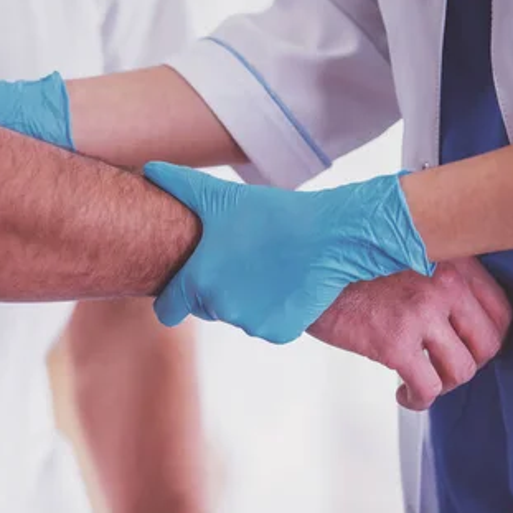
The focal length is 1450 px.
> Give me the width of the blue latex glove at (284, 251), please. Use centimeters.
10.2
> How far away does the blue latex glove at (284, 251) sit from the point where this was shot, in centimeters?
98.6
